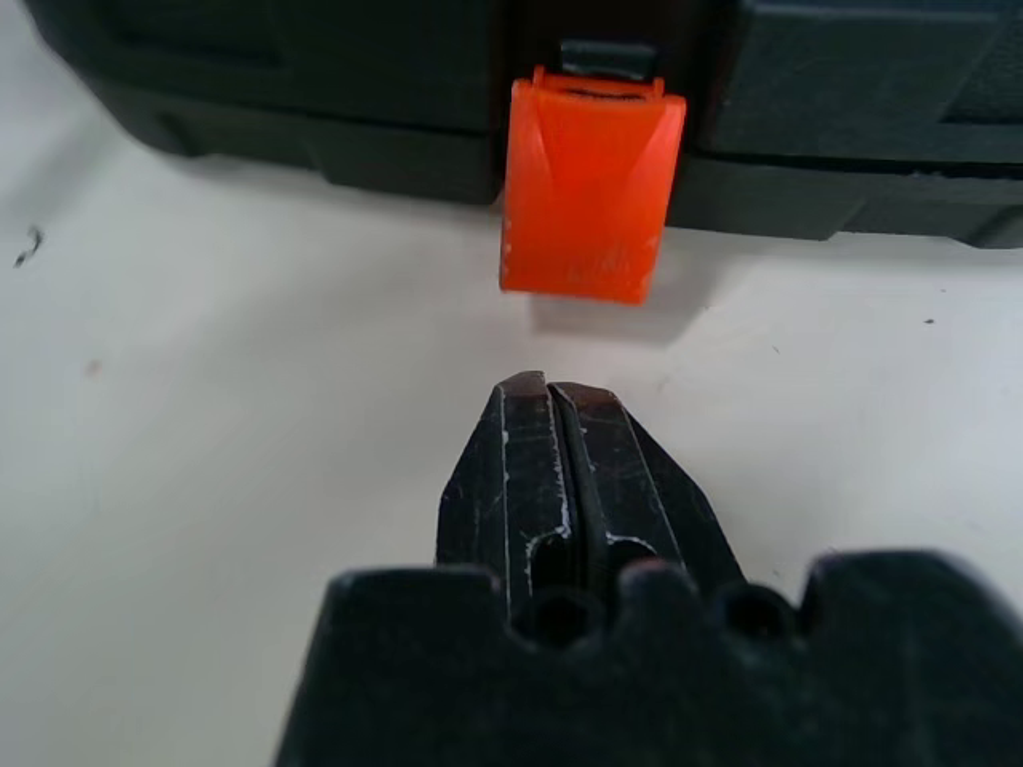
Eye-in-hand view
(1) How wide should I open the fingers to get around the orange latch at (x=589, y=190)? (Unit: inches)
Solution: 1.0 in
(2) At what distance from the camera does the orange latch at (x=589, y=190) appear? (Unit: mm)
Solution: 95 mm
